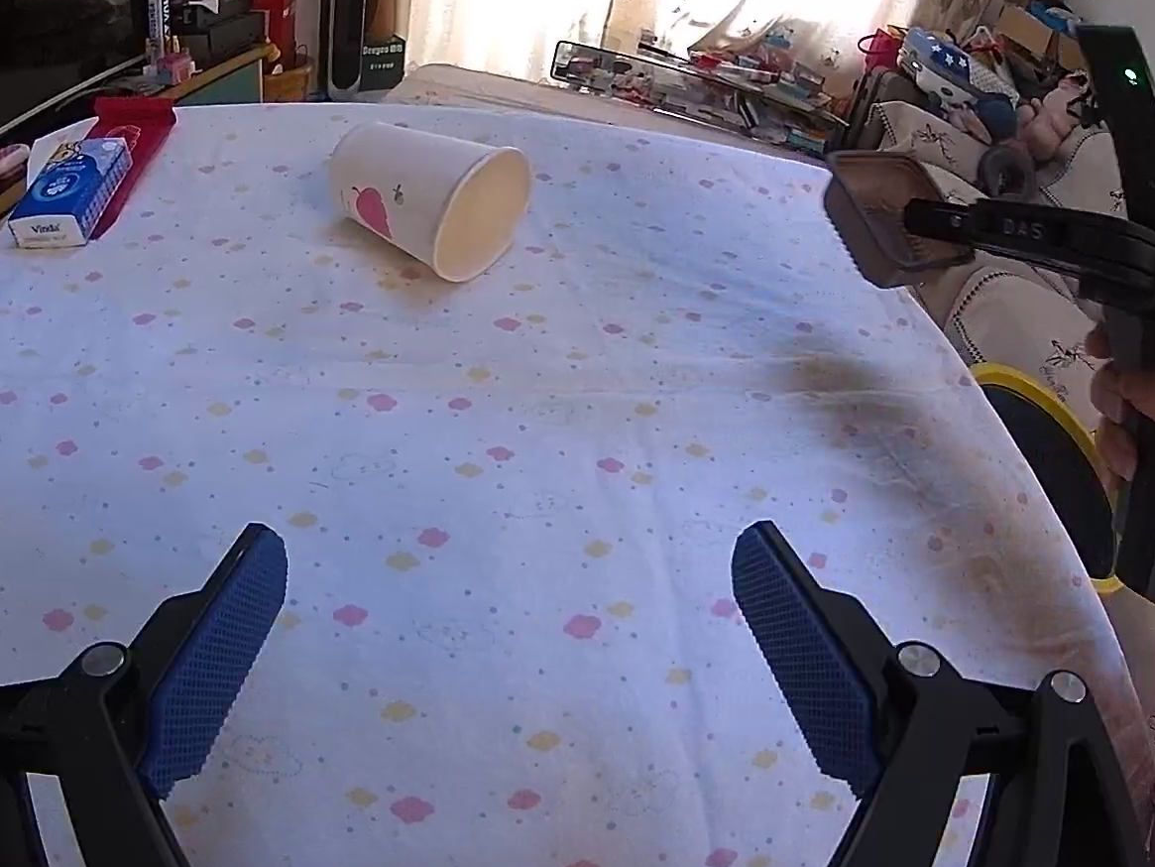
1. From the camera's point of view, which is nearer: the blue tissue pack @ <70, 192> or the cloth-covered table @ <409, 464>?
It's the cloth-covered table.
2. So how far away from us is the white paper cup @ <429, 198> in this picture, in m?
The white paper cup @ <429, 198> sits about 0.258 meters away.
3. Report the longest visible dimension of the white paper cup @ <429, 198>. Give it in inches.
It's 3.9 inches long.
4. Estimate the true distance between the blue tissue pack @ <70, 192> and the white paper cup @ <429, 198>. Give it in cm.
About 21.0 centimeters.
